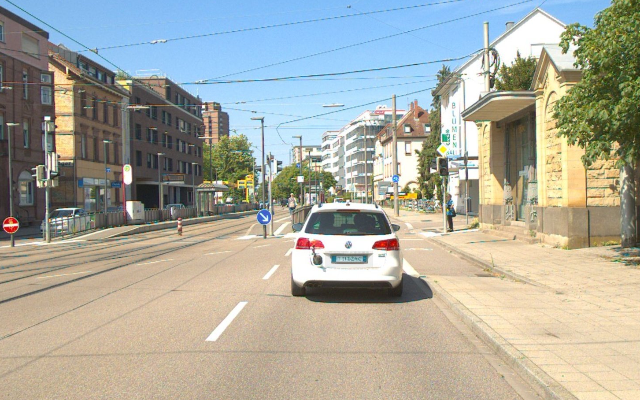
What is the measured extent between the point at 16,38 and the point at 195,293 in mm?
45997

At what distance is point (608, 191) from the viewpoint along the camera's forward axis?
18.9 metres

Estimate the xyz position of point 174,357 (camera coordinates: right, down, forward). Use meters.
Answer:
(-1.42, 1.47, 7.01)

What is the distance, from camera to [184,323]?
8.98m

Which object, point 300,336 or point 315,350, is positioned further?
point 300,336

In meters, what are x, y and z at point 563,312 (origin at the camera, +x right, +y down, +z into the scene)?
(3.10, 1.37, 8.94)

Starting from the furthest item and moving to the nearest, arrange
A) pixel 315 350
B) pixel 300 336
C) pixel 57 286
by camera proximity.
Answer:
1. pixel 57 286
2. pixel 300 336
3. pixel 315 350

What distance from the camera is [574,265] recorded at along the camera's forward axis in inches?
565

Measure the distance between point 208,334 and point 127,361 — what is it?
1524mm

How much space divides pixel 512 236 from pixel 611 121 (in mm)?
10713

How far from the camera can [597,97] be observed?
45.4 ft

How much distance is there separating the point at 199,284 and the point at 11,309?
3200 mm

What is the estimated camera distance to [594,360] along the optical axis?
6348mm

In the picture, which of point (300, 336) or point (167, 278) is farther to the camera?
point (167, 278)

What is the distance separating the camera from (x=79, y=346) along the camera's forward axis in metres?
7.91

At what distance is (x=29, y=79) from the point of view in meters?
54.0

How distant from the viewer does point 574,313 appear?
8.87m

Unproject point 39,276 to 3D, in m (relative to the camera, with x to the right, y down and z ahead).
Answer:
(-6.27, 1.63, 16.21)

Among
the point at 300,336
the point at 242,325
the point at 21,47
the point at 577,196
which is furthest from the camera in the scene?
the point at 21,47

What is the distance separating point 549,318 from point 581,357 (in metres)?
2.24

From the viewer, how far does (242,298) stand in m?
11.0

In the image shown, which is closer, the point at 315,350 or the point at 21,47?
the point at 315,350

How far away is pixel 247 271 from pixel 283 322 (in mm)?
6304
